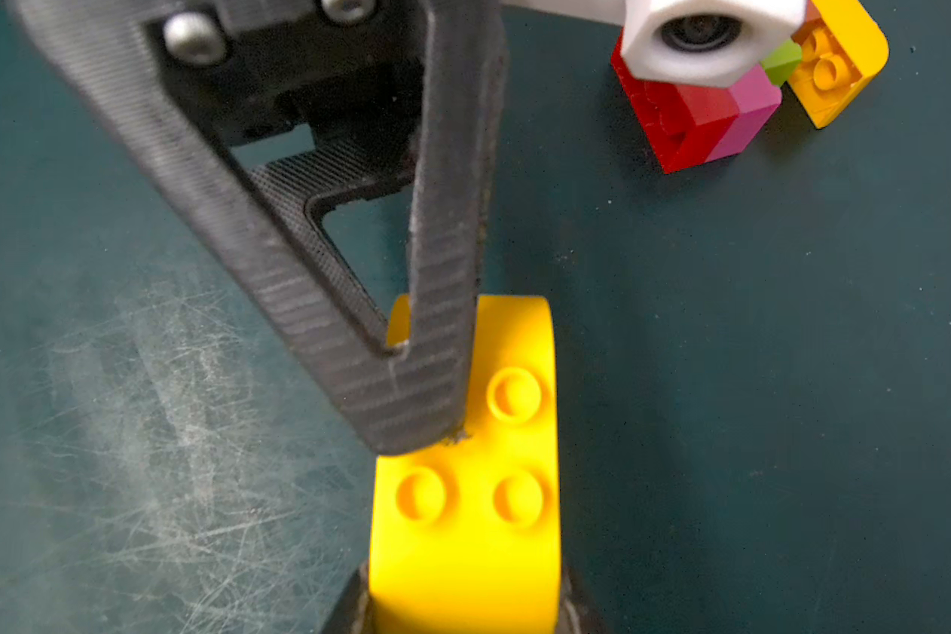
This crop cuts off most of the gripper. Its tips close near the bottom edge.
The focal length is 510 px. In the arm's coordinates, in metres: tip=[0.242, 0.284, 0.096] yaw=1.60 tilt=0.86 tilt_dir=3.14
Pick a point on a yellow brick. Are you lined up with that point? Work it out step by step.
Yellow brick: at (469, 534)
Spot straight below the gripper: (449, 601)
Gap right in the picture ≈ 0.002 m
Gap up in the picture ≈ 0.011 m
Picture right, in the arm's axes = (cos(yaw), sin(yaw)) = (cos(1.60), sin(1.60)) = (-0.029, 1.000)
Picture up, in the arm's axes = (-sin(yaw), cos(yaw)) = (-1.000, -0.029)
Move = gap right × picture right + gap up × picture up = 0.002 × (-0.029, 1.000) + 0.011 × (-1.000, -0.029) = (-0.011, 0.002) m
Target = tip + move = (0.242, 0.284) + (-0.011, 0.002) = (0.231, 0.286) m
Length of the move = √((-0.011)² + 0.002²) = 0.011 m
Lined up (within 0.02 m)? 0.011 < 0.02, so yes
